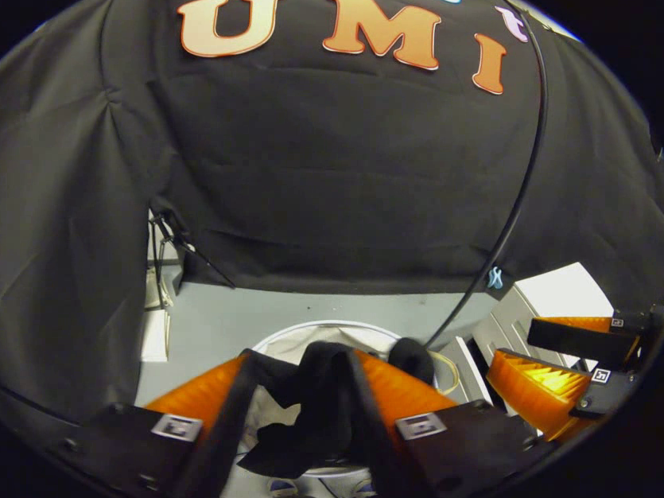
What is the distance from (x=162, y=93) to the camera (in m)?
0.48

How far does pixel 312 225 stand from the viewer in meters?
0.83

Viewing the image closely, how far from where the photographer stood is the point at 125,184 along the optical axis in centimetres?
55.3

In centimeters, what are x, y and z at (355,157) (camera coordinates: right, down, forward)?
(7.2, -29.6, 68.4)

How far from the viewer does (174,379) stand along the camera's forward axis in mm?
632

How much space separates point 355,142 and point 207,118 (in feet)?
1.38

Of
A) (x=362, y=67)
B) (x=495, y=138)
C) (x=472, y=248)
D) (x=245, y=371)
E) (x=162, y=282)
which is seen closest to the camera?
(x=245, y=371)

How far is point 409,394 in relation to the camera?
9.3 cm

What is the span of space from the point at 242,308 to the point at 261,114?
0.76 metres

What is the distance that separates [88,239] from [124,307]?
29.2cm

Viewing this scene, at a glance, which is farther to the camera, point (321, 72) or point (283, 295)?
point (283, 295)

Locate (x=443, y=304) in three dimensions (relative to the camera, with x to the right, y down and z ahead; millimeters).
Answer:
(528, 290, 1089)

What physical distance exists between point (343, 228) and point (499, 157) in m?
0.63

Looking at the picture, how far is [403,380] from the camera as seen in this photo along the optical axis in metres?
0.11

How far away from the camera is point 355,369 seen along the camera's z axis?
0.389 feet

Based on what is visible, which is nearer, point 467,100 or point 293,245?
point 467,100

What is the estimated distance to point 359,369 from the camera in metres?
0.12

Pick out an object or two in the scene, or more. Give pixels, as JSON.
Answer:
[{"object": "thin black rack pole", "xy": [531, 162]}, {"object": "round white hamper", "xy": [285, 336]}, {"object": "black garment", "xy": [312, 402]}]
